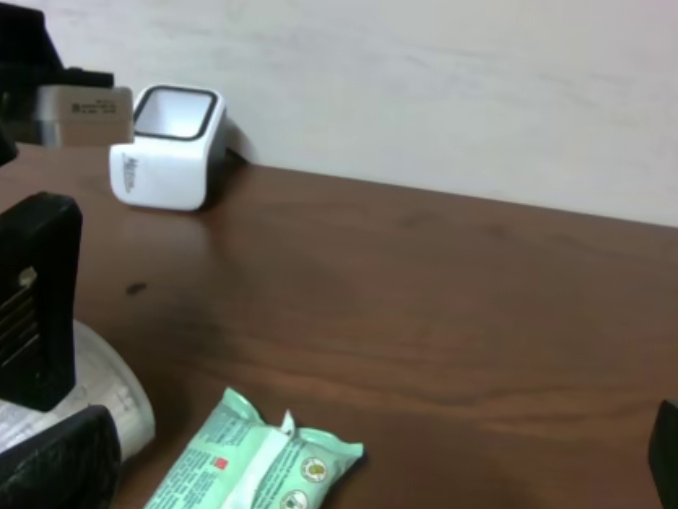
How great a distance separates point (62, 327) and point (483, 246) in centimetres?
39.8

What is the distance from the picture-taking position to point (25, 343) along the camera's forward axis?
0.173 m

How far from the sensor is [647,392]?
0.345 meters

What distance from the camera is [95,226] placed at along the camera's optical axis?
472mm

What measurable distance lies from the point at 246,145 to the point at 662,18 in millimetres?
449

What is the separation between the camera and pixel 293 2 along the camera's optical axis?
1.750 feet

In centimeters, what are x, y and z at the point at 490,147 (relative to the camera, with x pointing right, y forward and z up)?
(16.7, 57.1, 11.8)

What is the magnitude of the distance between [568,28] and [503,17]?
65 millimetres

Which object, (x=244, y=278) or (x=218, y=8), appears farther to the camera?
(x=218, y=8)

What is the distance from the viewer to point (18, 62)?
0.206 m

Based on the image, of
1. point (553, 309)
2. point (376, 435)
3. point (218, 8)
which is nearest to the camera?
point (376, 435)

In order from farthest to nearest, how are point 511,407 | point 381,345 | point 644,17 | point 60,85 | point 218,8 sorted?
1. point 218,8
2. point 644,17
3. point 381,345
4. point 511,407
5. point 60,85

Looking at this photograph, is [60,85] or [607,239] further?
[607,239]

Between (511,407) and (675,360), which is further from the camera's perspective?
(675,360)

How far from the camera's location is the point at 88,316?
1.211ft

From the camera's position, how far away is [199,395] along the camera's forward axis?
31.5 centimetres

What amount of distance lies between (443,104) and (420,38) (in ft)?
0.234

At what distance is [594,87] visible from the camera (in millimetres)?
523

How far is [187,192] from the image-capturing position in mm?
497

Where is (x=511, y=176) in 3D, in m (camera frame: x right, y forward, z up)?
(0.195, 0.583, 0.088)

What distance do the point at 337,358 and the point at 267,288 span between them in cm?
9.3

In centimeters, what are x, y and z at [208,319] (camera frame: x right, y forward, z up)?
(-9.0, 37.7, -4.6)

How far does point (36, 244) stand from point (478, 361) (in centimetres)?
28.3
